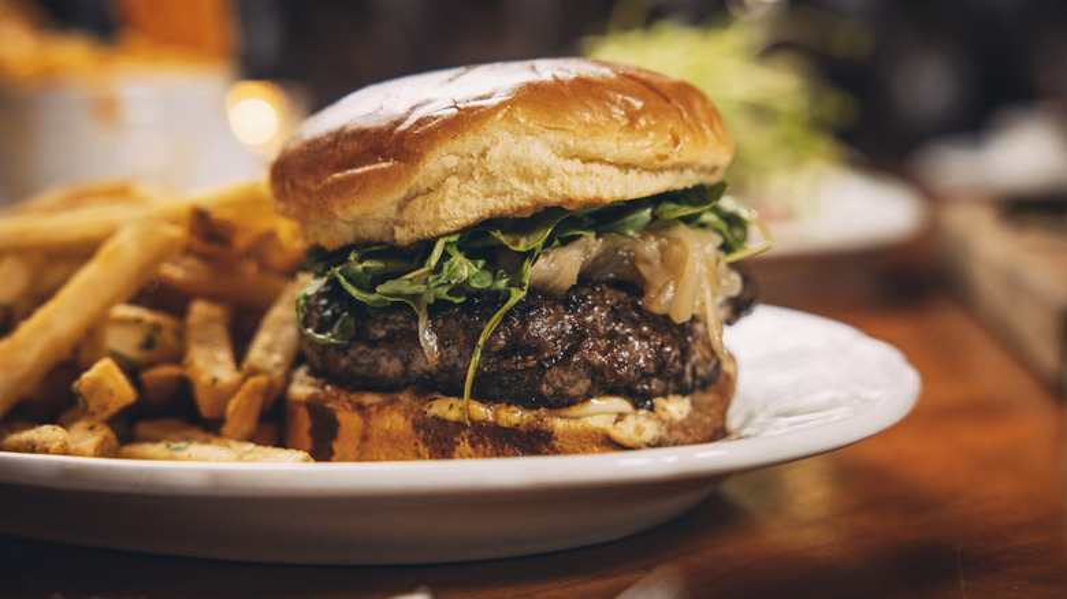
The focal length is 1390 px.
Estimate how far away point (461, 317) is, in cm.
33.5
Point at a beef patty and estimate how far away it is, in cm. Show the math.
Location: (521, 348)
Endpoints: (304, 343), (718, 360)
Size in pixels = √((718 - 304)² + (360 - 343)²) = 414 px
Physical size ≈ 10.0 cm
Depth = focal length · physical size / size in pixels = 1390 · 10.0 / 414 = 33.6 cm
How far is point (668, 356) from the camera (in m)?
0.339
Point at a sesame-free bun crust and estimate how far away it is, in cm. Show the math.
Location: (493, 149)
Endpoints: (271, 178), (718, 116)
Size in pixels = √((718 - 271)² + (178 - 116)²) = 451 px
Physical size ≈ 10.7 cm
Depth = focal length · physical size / size in pixels = 1390 · 10.7 / 451 = 33.0 cm
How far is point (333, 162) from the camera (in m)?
0.343
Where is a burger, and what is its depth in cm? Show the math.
Location: (513, 264)
Endpoints: (300, 297), (755, 223)
Size in pixels = √((755 - 300)² + (297 - 223)²) = 461 px
Physical size ≈ 11.2 cm
Depth = focal length · physical size / size in pixels = 1390 · 11.2 / 461 = 33.8 cm
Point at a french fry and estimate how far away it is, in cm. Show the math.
Location: (211, 451)
Endpoints: (119, 449), (309, 456)
Size in pixels = √((309 - 119)² + (456 - 449)²) = 190 px
Physical size ≈ 4.5 cm
Depth = focal length · physical size / size in pixels = 1390 · 4.5 / 190 = 32.9 cm
